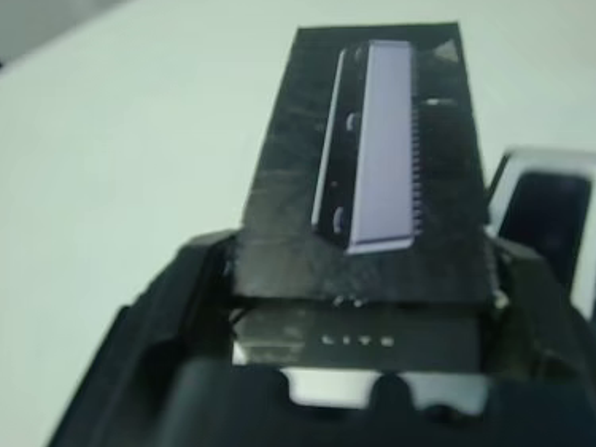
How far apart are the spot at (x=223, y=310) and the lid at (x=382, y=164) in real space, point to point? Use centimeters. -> 5.1
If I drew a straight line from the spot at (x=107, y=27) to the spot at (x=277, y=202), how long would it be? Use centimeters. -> 55.3
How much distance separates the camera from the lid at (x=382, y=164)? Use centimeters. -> 11.4
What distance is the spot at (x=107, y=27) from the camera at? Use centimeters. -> 58.1
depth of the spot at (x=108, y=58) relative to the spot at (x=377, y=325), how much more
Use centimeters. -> 41.6
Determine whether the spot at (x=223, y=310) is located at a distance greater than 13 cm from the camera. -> no
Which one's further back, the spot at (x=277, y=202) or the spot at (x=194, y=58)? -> spot at (x=194, y=58)
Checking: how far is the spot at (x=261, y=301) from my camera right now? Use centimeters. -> 9.4
